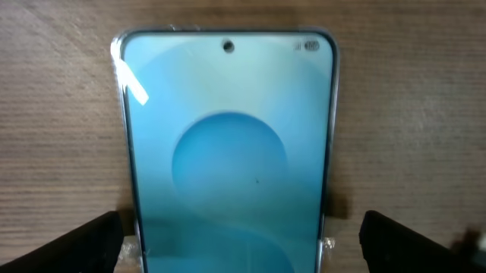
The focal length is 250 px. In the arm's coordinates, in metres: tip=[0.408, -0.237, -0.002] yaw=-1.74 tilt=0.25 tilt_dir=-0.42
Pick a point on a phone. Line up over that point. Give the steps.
Phone: pixel (243, 254)
Where the gripper would land: (241, 223)
Error right in the image ≈ 0.001 m
Error up in the image ≈ -0.012 m
Image right, in the arm's axes = (cos(yaw), sin(yaw)) = (cos(-1.74), sin(-1.74)) = (-0.168, -0.986)
Image up, in the arm's axes = (-sin(yaw), cos(yaw)) = (0.986, -0.168)
Move = error right × image right + error up × image up = 0.001 × (-0.168, -0.986) + (-0.012) × (0.986, -0.168) = (-0.012, 0.001) m
New position = tip + move = (0.408, -0.237) + (-0.012, 0.001) = (0.396, -0.236) m
Distance to move = √((-0.012)² + 0.001²) = 0.012 m
Already lined up (within 0.02 m)? 0.012 < 0.02, so yes
